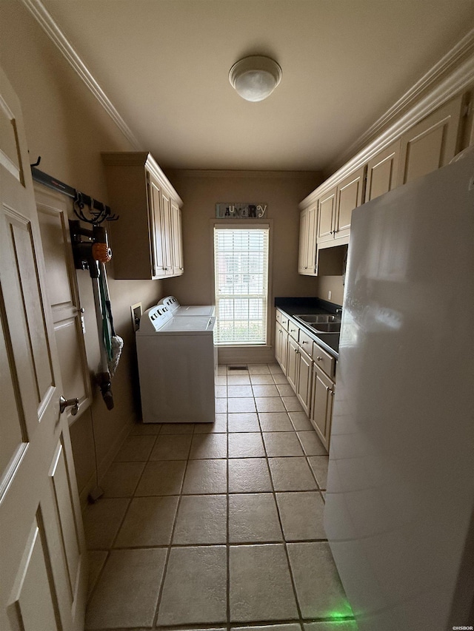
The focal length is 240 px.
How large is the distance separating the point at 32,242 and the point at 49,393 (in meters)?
0.54

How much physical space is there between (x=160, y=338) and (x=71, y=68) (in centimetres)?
187

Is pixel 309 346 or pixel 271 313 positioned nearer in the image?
pixel 309 346

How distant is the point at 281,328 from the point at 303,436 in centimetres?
146

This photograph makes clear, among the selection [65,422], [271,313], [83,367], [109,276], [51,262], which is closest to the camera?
[65,422]

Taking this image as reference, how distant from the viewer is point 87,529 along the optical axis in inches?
55.7

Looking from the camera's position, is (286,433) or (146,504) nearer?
(146,504)

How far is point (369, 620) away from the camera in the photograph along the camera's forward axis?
87cm

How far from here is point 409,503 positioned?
685 millimetres

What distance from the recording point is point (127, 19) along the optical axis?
1.23 meters

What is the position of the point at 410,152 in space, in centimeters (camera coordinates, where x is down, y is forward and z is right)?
(-99, 148, 105)

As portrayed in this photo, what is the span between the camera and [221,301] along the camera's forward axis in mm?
3725

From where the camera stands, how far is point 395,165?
5.21ft

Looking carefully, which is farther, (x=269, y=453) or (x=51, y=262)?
(x=269, y=453)

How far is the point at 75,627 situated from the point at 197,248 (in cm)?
335

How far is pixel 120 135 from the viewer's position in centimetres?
212

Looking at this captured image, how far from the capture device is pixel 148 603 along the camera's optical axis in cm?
110

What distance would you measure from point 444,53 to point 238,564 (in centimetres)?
300

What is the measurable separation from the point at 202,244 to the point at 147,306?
127 centimetres

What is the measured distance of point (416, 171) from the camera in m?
1.45

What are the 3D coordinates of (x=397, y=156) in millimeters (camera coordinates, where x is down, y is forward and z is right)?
(-1024, 1565, 1031)

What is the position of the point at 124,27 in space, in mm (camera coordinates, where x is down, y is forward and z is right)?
(-1504, 1268, -584)

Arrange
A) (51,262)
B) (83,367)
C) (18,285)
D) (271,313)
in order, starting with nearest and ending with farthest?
(18,285) < (51,262) < (83,367) < (271,313)
